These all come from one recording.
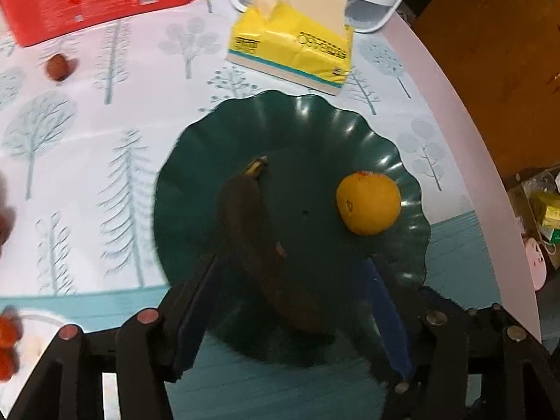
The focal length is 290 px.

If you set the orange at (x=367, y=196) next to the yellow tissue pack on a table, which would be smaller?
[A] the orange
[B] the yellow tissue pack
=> [A]
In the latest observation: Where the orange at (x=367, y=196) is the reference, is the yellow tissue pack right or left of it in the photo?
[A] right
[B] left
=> [B]
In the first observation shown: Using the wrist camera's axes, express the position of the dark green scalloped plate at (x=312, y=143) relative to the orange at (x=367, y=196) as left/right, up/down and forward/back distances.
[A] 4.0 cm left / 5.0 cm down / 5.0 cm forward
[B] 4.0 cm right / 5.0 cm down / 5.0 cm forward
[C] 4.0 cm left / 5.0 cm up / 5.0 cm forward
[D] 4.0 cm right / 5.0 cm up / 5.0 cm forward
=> [C]
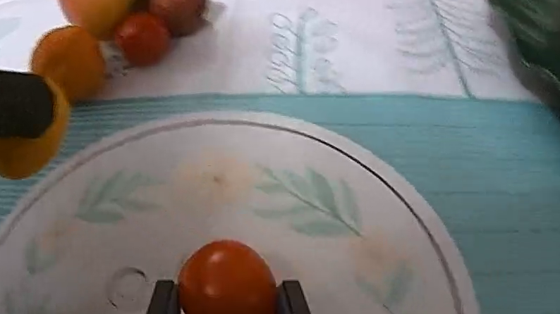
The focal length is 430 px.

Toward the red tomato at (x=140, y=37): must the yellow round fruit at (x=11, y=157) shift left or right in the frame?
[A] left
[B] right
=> [B]
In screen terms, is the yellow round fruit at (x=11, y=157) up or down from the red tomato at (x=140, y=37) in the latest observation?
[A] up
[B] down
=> [B]
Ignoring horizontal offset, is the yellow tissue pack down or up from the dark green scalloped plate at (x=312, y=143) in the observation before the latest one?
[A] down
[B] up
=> [B]
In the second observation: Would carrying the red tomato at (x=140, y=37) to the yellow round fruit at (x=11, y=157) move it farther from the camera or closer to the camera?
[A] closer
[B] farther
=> [A]
